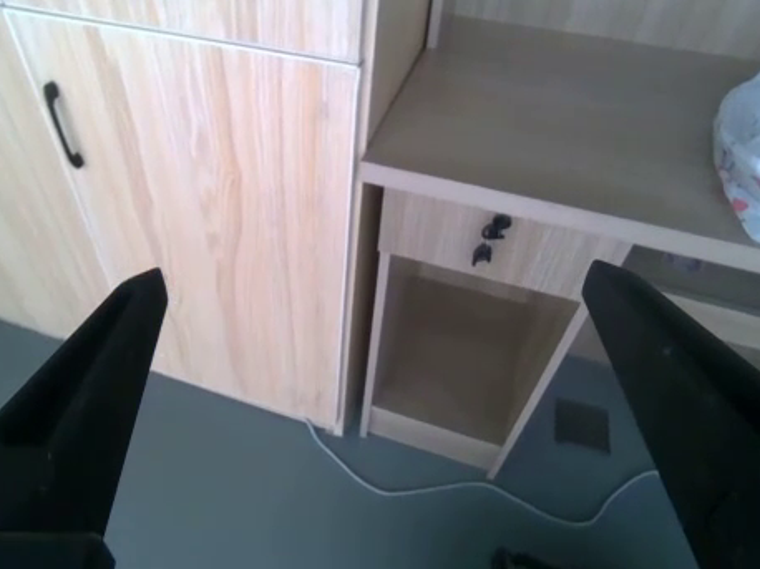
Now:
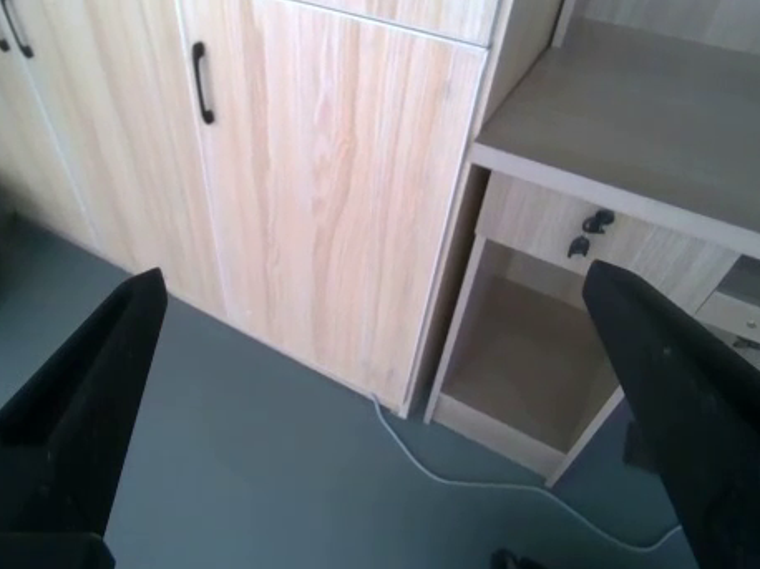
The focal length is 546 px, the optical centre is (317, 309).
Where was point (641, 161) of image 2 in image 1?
[528, 162]
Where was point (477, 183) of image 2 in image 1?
[371, 201]
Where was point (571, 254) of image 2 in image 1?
[476, 261]
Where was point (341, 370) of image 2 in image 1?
[267, 400]
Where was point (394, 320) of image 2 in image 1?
[312, 345]
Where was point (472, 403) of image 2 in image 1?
[404, 412]
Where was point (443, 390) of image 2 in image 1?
[375, 404]
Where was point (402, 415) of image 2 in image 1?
[337, 433]
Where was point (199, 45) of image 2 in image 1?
[51, 85]
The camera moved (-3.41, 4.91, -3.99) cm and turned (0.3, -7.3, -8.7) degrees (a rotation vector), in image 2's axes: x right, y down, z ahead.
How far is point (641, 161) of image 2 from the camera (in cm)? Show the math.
In image 1: (528, 162)
Lens distortion: small
Without the rotation = (528, 162) rotated by (-0.3, 7.3, 8.7) degrees = (633, 197)
Disparity in y = 197 - 161 = 36 px
Pixels from centre = 197 - 309 = -112 px
Depth = (focal length · move down - pixels from centre · move ahead) / disparity = (546 · 4.91 - (-112) · (-3.99)) / 36 = (2680.86 - 446.88) / 36 = 2233.98 / 36 = 62.1 cm
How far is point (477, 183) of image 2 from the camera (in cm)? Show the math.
In image 1: (371, 201)
Lens distortion: small
Without the rotation = (371, 201) rotated by (-0.3, 7.3, 8.7) degrees = (458, 216)
Disparity in y = 216 - 183 = 33 px
Pixels from centre = 216 - 309 = -93 px
Depth = (focal length · move down - pixels from centre · move ahead) / disparity = (546 · 4.91 - (-93) · (-3.99)) / 33 = (2680.86 - 371.07) / 33 = 2309.79 / 33 = 70.0 cm
